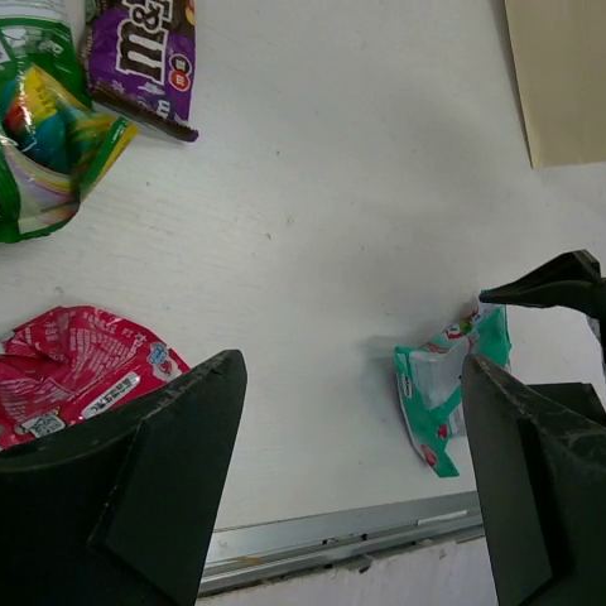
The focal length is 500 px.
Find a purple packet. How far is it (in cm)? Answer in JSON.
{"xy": [139, 49], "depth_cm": 25.0}
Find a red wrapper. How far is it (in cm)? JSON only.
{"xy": [73, 362], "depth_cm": 22.0}
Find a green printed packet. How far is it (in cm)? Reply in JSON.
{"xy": [427, 369], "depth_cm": 38.2}
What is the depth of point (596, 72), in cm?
45.3
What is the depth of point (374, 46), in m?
0.377
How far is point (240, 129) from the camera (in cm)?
30.7
